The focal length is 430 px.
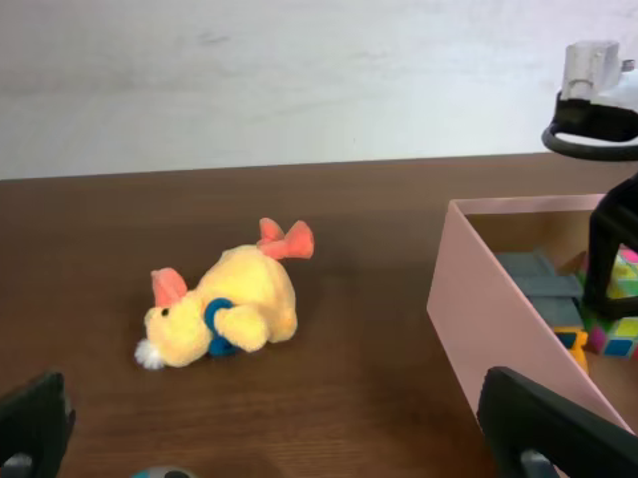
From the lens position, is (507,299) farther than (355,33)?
No

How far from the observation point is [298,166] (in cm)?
62.0

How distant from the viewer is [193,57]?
0.54 metres

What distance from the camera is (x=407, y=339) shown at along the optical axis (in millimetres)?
342

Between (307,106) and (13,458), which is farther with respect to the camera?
(307,106)

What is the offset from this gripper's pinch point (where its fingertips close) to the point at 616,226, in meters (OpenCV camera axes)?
(0.154, -0.040, 0.128)

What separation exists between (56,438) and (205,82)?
0.54 meters

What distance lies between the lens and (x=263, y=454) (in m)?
0.26

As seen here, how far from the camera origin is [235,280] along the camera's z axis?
0.30 metres

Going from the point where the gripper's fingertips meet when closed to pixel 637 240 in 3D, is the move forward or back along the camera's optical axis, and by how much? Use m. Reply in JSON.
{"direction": "forward", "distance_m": 0.121}

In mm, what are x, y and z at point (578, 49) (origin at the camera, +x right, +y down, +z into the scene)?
(140, -102, 245)

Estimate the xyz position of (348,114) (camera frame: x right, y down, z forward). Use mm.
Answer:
(40, -172, 605)

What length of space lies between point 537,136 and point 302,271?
45.6 centimetres

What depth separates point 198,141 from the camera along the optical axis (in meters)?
0.59

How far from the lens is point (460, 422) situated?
0.924 feet

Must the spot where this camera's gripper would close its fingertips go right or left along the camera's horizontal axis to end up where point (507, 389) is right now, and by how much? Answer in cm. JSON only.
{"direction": "right", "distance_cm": 4.7}

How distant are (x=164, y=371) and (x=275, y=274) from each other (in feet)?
0.35

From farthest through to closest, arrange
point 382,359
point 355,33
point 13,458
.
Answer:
point 355,33 > point 382,359 > point 13,458

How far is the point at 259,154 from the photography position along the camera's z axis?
0.62 metres

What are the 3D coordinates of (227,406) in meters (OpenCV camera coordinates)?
(-0.061, 0.112, 0.283)

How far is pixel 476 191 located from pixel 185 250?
362 millimetres

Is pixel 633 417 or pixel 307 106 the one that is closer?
pixel 633 417

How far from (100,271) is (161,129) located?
9.95 inches

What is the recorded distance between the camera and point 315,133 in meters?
0.61

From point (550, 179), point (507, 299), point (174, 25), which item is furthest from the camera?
point (550, 179)

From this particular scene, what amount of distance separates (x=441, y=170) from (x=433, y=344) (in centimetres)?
33.6

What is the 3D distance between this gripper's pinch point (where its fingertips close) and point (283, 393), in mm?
213
